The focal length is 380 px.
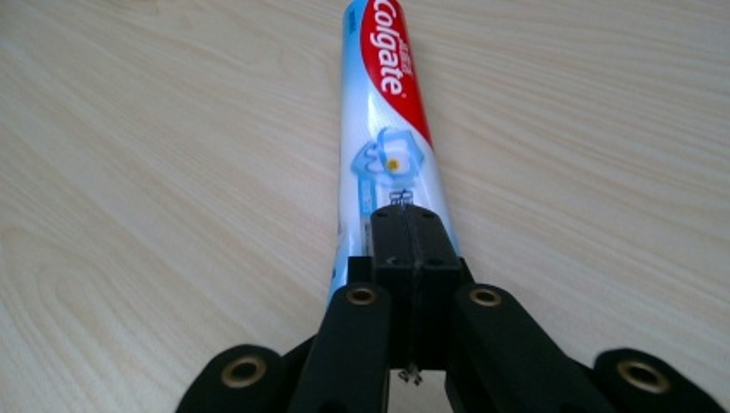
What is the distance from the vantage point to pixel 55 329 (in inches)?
6.34

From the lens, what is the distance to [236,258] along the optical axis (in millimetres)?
171

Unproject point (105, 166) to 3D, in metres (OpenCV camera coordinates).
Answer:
(-0.146, -0.023, 0.210)

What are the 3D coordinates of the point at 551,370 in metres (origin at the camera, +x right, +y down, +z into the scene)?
(0.026, 0.023, 0.052)

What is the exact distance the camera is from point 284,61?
0.245 meters

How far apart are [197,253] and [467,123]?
15.2cm

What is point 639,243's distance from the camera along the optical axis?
0.158 metres

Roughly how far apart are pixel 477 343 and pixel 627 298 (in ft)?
0.401

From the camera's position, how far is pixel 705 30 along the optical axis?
0.222m

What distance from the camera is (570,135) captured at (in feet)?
0.627

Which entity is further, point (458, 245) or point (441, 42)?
point (441, 42)

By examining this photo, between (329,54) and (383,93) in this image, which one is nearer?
(383,93)

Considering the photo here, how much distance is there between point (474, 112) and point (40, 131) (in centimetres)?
26.3

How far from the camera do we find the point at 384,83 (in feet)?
0.555

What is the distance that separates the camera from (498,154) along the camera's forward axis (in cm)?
18.9

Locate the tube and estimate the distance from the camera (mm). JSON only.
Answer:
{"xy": [388, 129], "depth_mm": 157}

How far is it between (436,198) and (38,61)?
0.315 meters

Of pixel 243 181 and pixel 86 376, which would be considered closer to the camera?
pixel 86 376
